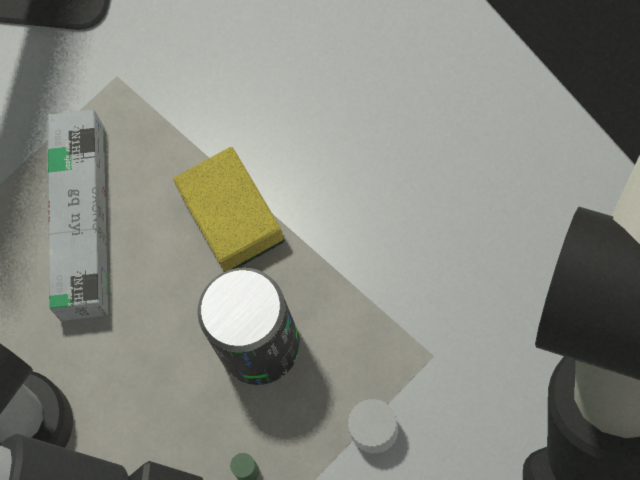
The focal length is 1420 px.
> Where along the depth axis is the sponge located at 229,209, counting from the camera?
130 cm
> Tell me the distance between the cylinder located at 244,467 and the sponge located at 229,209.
24 cm
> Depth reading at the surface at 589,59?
226 cm
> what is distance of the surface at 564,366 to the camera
68 cm
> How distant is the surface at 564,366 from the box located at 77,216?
72 cm
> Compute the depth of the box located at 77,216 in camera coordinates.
131 cm
